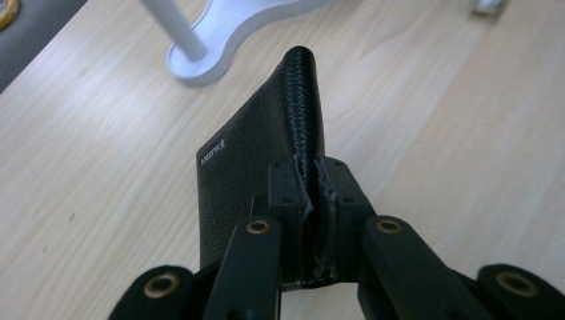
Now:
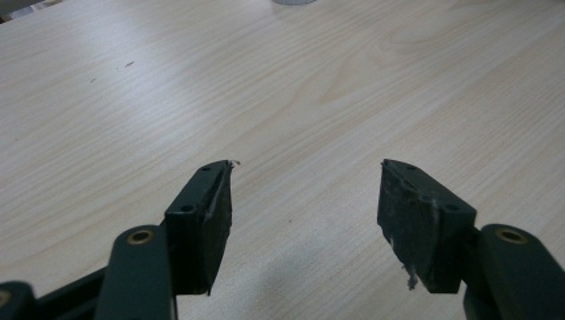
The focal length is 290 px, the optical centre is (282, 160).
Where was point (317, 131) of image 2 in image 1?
hidden
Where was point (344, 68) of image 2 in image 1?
hidden
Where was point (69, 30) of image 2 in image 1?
out of view
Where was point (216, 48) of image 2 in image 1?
[145, 169]
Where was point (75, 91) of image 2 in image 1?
[27, 259]
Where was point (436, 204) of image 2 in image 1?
on the gripper
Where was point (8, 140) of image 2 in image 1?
out of view
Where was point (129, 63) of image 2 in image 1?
[67, 208]
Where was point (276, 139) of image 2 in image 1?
hidden
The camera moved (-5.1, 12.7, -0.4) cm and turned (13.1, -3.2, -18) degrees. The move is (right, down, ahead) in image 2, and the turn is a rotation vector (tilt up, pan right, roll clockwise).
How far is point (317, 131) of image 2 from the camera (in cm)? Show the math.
Match in image 1: hidden, so can't triangulate
Depth by eye ≈ 18.6 cm
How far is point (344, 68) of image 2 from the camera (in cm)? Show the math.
Match in image 1: hidden, so can't triangulate
Depth by eye ≈ 21.8 cm
